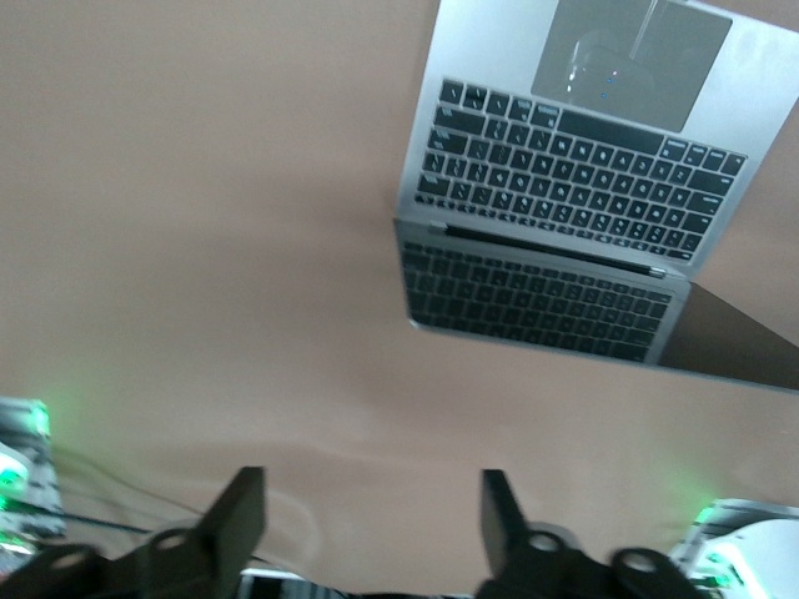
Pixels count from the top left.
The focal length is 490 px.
What depth would a depth sensor at the camera report for the keyboard @ (508, 159)?

approx. 40 cm

What gripper opening do I need for the keyboard @ (508, 159)?

approx. 10 cm

what is distance of the laptop @ (592, 137) to the camera

approx. 40 cm

